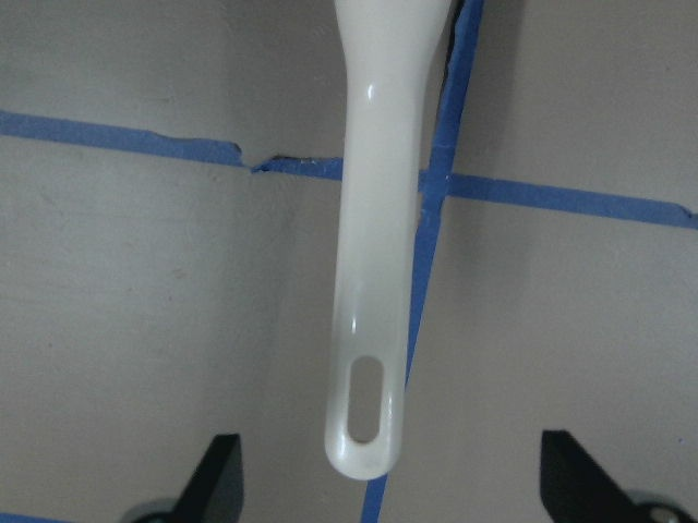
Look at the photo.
> Could you tell me how far apart the point at x=560, y=453 and the point at x=528, y=235 really are in centimeters?
10.9 cm
> Give me the depth of the point at x=406, y=63. (in centimeters)
14.4 cm
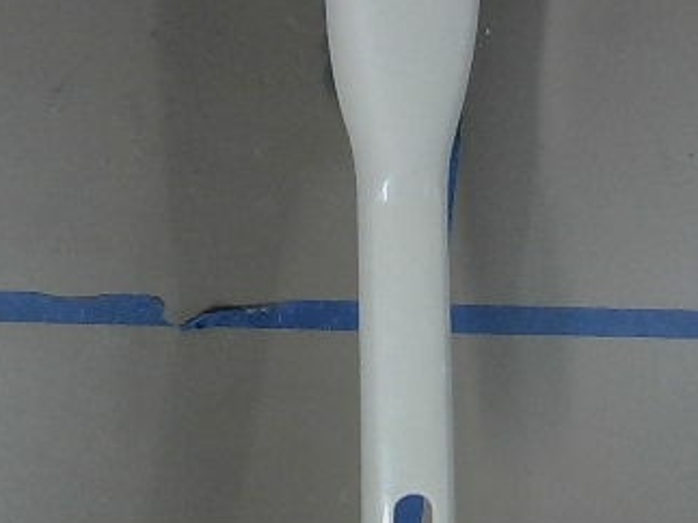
> Could you tell me how far apart the point at x=664, y=39 and the point at x=418, y=91 really are in centimeters?
9.9 cm
> Give me the depth of the point at x=632, y=299. (in centimeters)
32.9 cm
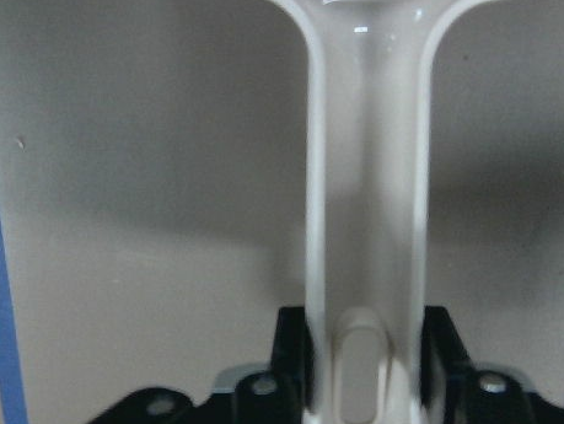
> Could you tell me how far apart the point at x=309, y=379 and the point at x=396, y=312 really are in centimeters?
3.6 cm
> Give me the depth of the point at x=458, y=267. (in centimeters)
22.0 cm
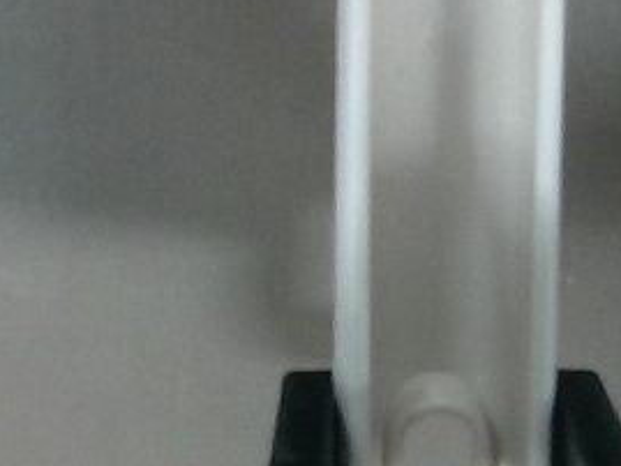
> Could you tell me how far apart the point at x=21, y=421 and the point at x=384, y=68 really are in centimeters?
12.8 cm
> Give me the depth of the point at x=587, y=273. (in centimeters)
22.9 cm
